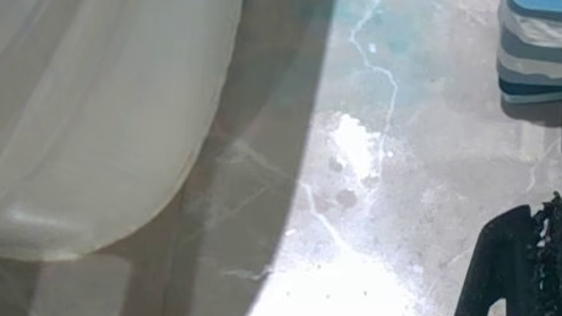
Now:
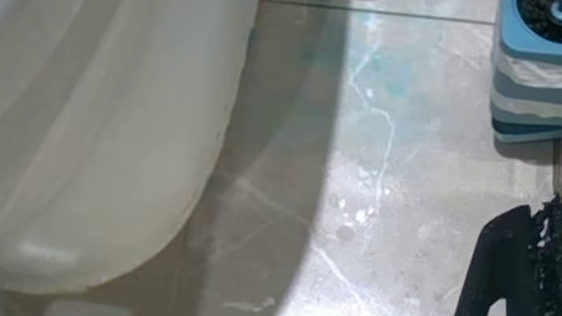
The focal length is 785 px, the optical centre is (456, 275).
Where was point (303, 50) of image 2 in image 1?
[301, 5]
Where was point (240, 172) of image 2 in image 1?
[237, 133]
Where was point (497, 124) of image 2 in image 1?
[504, 84]
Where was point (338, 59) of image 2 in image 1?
[338, 14]
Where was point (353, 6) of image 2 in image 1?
out of view
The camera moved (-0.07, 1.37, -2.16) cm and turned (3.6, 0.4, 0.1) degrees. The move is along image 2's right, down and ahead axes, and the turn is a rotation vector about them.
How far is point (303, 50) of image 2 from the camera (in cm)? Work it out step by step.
In image 1: (301, 5)
Lens distortion: small
With the camera's turn undone = (301, 5) rotated by (-3.6, -0.4, -0.1) degrees = (298, 59)
Shift in y = 59 − 50 = 9 px, too small to triangulate
Estimated depth ≈ 78.6 cm
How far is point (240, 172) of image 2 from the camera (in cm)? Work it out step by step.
In image 1: (237, 133)
Lens distortion: small
With the camera's turn undone = (237, 133) rotated by (-3.6, -0.4, -0.1) degrees = (233, 184)
Shift in y = 184 − 172 = 12 px
Pixels from centre = 184 − 275 = -91 px
Depth = (focal length × move down − pixels from centre × move ahead) ÷ shift = (785 × 1.37 − (-91) × (-2.16)) ÷ 12 = (1075.45 − 196.56) ÷ 12 = 878.89 ÷ 12 = 73.2 cm
